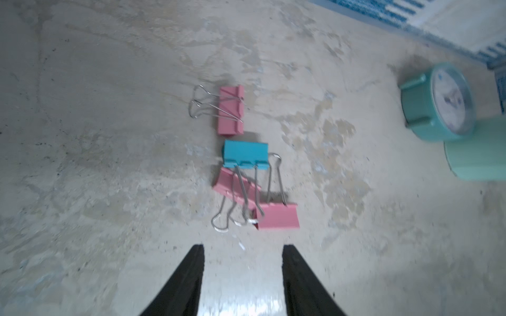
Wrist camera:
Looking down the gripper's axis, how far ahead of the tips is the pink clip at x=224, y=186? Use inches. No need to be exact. 3 in more.
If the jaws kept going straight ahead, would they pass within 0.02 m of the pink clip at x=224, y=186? nope
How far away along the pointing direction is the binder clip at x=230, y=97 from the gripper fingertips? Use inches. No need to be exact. 5 in ahead.
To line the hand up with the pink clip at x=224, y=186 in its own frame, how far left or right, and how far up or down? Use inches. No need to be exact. The alignment correction needed for the pink clip at x=224, y=186 in the gripper's frame is 1 in left and 1 in down.
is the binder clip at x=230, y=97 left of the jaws yep
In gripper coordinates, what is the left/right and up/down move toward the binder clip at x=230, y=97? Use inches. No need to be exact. Move the gripper 1 in left and 2 in up.
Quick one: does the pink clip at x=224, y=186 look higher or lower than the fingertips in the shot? In the shot, the pink clip at x=224, y=186 appears higher than the fingertips.
